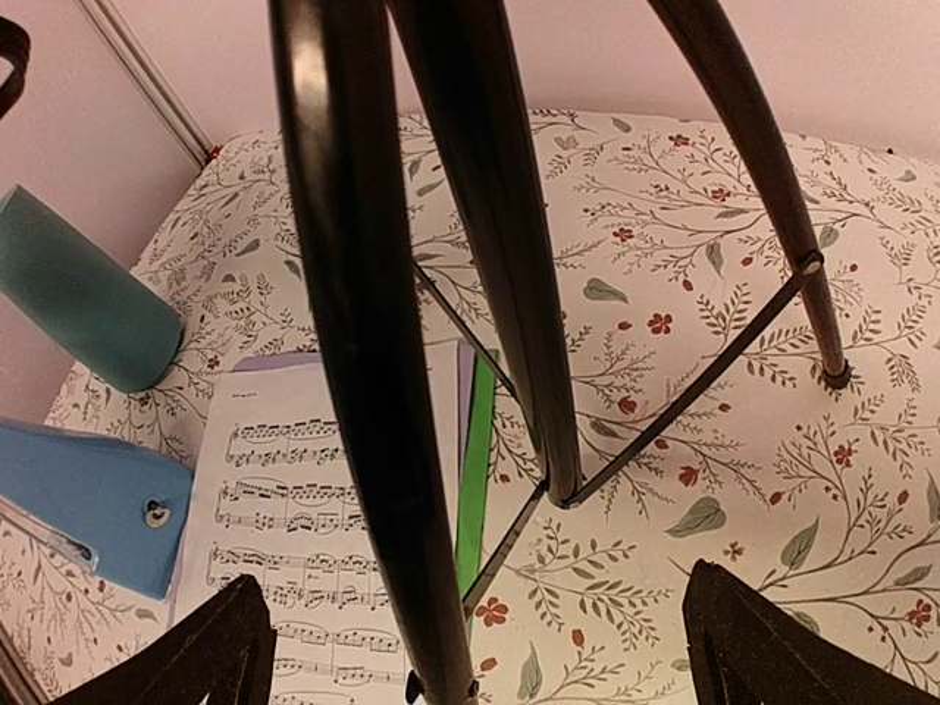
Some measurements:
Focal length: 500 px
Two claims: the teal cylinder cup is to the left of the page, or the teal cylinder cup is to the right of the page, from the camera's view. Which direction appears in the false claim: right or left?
Right
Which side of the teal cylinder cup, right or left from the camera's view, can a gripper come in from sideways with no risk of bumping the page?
Left
